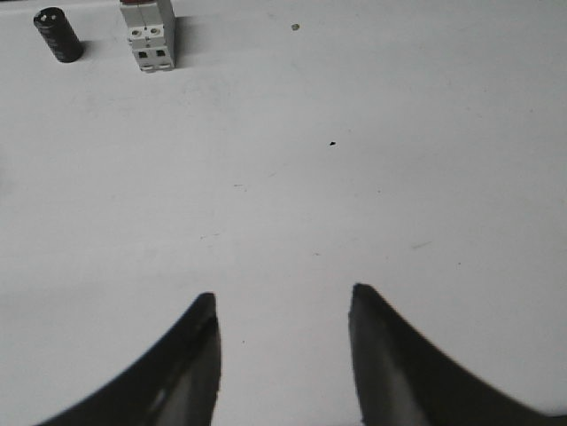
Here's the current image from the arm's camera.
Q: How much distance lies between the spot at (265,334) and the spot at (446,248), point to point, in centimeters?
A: roughly 15.8 centimeters
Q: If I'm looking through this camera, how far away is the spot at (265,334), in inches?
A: 12.6 inches from the camera.
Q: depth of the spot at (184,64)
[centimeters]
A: 46.0 centimeters from the camera.
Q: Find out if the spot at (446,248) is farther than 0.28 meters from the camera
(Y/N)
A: Y
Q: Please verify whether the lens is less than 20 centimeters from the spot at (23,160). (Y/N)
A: N
